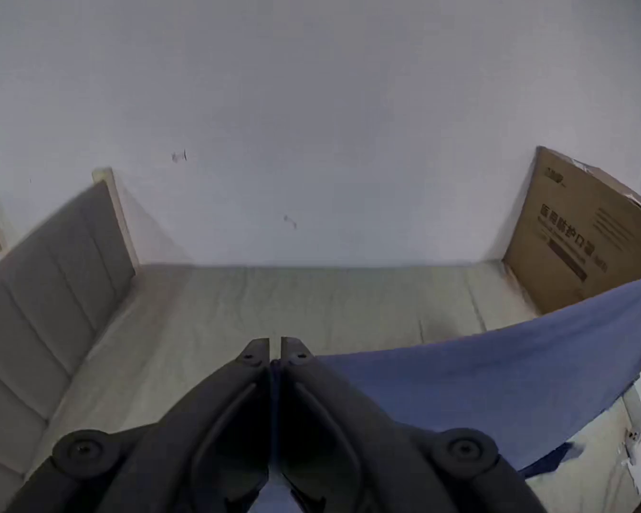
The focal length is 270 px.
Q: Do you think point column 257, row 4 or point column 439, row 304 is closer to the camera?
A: point column 257, row 4
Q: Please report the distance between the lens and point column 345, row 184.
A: about 79.3 centimeters
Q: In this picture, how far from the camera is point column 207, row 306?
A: about 74.1 centimeters
